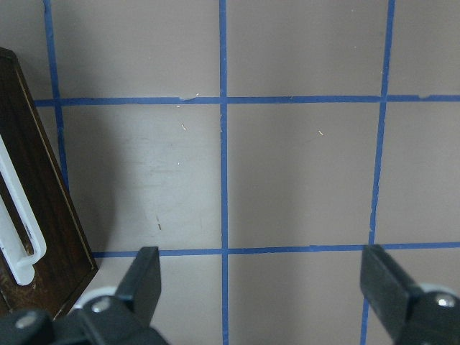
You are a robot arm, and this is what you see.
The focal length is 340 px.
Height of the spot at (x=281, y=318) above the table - 0.000 meters
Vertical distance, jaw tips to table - 0.351 meters
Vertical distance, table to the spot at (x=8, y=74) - 0.031 meters
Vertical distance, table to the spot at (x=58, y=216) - 0.051 meters
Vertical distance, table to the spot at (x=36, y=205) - 0.085 meters
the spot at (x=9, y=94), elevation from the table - 0.045 meters
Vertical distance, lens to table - 0.498 meters
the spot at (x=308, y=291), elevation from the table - 0.000 meters
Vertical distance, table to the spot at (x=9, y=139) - 0.081 meters
